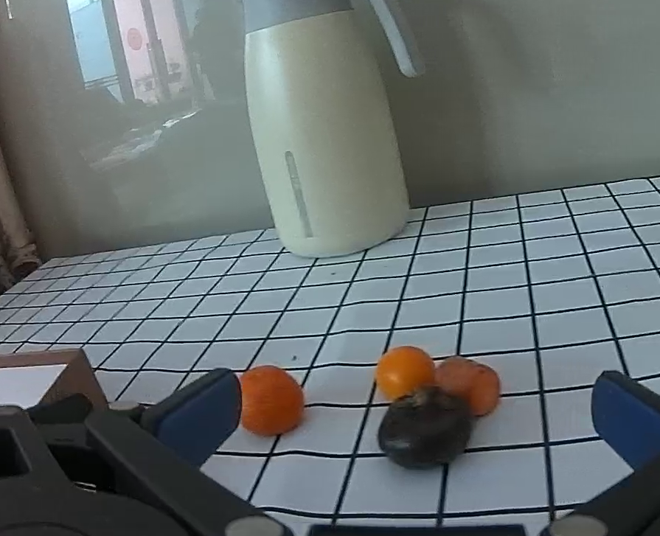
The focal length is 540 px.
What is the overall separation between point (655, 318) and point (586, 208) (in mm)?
199

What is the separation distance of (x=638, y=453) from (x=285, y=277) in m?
0.41

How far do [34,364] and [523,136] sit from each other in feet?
1.64

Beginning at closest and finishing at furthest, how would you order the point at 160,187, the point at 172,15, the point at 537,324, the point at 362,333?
1. the point at 537,324
2. the point at 362,333
3. the point at 172,15
4. the point at 160,187

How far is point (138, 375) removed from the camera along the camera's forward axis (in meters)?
0.39

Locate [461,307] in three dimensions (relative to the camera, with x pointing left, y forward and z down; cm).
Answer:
(-8.9, 36.8, 2.7)

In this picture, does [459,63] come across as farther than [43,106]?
No

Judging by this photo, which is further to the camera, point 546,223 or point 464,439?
point 546,223

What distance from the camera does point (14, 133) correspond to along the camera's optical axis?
2.399 feet

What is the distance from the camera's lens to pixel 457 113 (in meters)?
0.55

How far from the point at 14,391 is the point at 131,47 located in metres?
0.45

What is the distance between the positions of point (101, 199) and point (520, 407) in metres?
0.65

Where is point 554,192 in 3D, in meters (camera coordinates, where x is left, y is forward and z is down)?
(-0.225, 0.519, -0.077)

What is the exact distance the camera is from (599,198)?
47.4 centimetres

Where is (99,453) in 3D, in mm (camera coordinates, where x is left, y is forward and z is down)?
(39, 82, 30)

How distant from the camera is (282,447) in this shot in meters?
0.28

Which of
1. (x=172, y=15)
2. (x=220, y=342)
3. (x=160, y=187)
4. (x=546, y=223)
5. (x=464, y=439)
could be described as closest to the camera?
(x=464, y=439)

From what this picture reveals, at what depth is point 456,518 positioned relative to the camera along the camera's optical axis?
0.689ft

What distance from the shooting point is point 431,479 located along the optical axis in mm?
235

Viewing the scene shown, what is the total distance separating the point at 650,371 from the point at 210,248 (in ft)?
1.57

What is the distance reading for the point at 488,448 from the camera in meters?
0.24

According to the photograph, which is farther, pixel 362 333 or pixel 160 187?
pixel 160 187

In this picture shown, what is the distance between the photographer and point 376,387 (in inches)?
12.25
